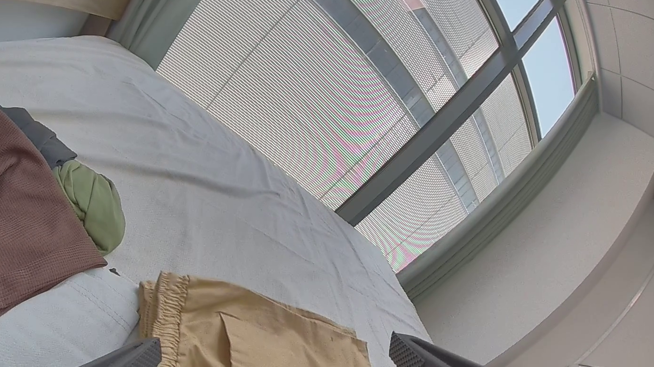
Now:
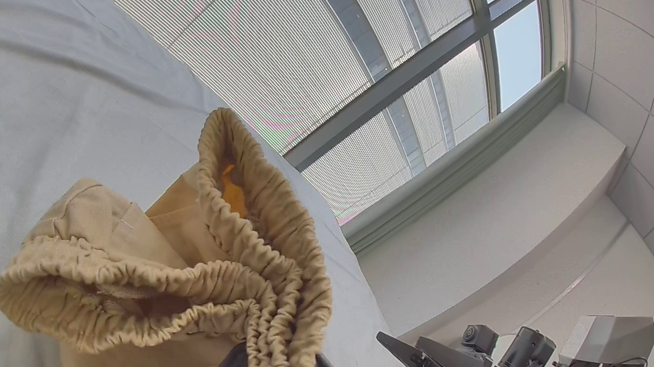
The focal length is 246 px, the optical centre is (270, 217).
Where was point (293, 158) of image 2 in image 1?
[347, 212]
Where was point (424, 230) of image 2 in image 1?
[483, 266]
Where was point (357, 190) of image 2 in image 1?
[413, 234]
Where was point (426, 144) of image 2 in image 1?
[475, 178]
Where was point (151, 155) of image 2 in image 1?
[247, 253]
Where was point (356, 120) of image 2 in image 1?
[406, 169]
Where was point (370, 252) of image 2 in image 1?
[430, 294]
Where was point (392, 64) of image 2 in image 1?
[433, 109]
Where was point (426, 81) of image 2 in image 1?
[469, 119]
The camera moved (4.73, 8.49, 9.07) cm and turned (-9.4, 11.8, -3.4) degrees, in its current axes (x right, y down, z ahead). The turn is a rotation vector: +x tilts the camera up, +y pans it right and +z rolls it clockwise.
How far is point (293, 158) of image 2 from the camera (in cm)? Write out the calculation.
Match in image 1: (347, 212)
Lens distortion: small
With the camera's turn undone = (347, 212) rotated by (9.4, -11.8, 3.4) degrees = (296, 175)
Shift in y = 175 − 158 = 17 px
Pixels from centre = 175 − 217 = -42 px
Depth = (focal length × move down − pixels from centre × move ahead) / shift = (246 × 8.49 − (-42) × 9.07) / 17 = (2088.54 − (-380.94)) / 17 = 2469.48 / 17 = 145.3 cm
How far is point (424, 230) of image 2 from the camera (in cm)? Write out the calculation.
Match in image 1: (483, 266)
Lens distortion: too large to triangulate
Estimated depth ≈ 177.8 cm
